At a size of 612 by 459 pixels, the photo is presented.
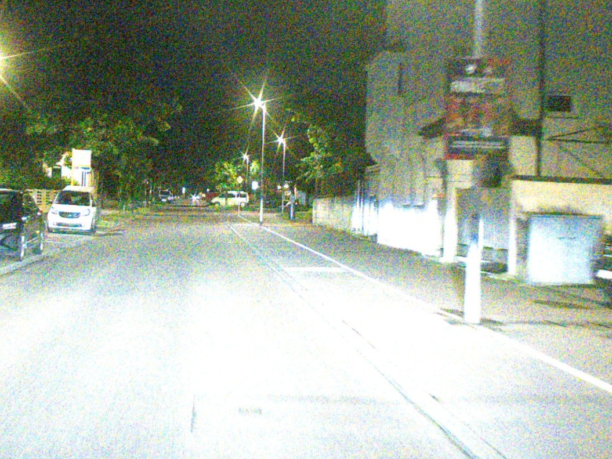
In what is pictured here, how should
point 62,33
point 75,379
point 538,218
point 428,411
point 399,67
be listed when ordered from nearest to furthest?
point 428,411
point 75,379
point 538,218
point 399,67
point 62,33

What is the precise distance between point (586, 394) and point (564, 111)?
612 inches

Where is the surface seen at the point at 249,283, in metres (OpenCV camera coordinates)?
(-1.00, 0.91, 16.53)

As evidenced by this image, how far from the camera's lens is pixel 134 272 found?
58.7 ft

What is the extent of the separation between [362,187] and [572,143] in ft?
46.9

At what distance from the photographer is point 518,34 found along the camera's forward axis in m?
22.8

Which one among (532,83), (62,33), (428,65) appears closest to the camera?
(532,83)

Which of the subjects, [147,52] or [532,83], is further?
[147,52]

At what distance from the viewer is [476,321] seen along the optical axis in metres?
11.3

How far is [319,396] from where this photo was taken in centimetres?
728

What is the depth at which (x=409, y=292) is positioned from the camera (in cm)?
1496

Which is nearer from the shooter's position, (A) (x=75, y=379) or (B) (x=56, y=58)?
(A) (x=75, y=379)

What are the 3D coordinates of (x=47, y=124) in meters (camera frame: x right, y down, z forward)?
(-12.05, -4.66, 42.73)

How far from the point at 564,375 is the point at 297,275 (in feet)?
32.9

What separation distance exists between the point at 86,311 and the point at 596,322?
6.19 meters

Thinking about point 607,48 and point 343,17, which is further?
point 343,17

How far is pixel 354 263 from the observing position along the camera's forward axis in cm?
2100

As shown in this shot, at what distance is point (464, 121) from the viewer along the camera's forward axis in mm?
11556

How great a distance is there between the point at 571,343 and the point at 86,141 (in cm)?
3540

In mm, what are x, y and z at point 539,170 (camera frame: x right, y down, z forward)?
(5405, -1319, 22358)

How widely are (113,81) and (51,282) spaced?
3061 centimetres

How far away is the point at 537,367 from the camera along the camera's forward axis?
8446mm

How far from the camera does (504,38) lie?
23.7m
